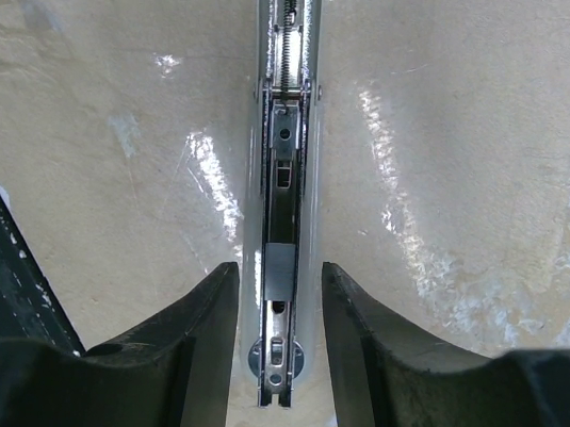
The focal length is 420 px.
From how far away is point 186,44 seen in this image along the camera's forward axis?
6.96 inches

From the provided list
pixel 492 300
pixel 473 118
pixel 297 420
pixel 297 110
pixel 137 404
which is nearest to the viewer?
pixel 137 404

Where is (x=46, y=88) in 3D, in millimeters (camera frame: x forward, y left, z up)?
(183, 105, 55)

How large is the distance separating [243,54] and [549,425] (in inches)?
6.81

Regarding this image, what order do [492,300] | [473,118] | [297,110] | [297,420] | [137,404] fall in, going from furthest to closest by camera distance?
[297,420]
[492,300]
[473,118]
[297,110]
[137,404]

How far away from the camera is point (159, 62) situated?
7.05 inches

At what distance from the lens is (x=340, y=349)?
4.01 inches

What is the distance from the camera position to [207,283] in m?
0.118

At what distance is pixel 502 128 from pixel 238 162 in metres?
0.117

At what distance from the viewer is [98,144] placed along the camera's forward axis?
0.189 m

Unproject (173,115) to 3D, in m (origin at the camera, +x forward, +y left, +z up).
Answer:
(0.185, 0.049, 0.043)

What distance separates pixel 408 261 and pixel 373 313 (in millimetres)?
111

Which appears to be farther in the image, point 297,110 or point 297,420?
point 297,420

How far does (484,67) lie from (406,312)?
0.117 m

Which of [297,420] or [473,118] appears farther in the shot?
[297,420]

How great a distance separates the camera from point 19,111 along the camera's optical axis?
186 millimetres

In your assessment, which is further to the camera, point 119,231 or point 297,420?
point 297,420

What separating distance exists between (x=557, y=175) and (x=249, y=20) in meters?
0.151

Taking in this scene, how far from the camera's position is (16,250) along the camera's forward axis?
0.657ft

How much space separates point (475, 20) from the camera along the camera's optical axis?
0.172m

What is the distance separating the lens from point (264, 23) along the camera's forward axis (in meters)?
0.173

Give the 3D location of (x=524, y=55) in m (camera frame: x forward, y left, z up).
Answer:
(0.175, -0.100, 0.066)

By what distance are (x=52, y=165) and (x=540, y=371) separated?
207 millimetres
